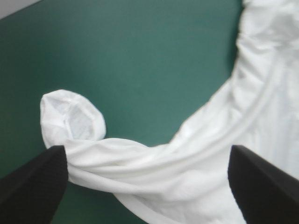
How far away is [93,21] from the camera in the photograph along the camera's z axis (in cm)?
41.3

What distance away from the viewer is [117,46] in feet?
1.322

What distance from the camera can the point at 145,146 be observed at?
0.360m

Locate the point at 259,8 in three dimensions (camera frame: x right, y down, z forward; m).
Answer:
(0.192, -0.159, 0.401)

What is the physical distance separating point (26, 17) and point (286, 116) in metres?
0.471

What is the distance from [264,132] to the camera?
0.363 metres

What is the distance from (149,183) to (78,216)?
0.116 m

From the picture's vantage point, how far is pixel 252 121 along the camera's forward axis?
366mm

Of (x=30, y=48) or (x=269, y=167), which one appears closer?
(x=269, y=167)

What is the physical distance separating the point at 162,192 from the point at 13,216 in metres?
0.290

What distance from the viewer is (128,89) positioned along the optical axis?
38.6 cm

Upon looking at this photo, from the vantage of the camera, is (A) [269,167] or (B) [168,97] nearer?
(A) [269,167]

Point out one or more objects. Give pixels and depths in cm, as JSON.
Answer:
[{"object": "sleeve", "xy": [72, 119], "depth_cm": 35.3}]

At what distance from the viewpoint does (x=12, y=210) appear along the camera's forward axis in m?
0.075

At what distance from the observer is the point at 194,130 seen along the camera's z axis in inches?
14.37

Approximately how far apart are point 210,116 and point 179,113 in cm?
4.9

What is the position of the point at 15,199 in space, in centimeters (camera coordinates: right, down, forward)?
(-4.3, 3.2, 7.6)
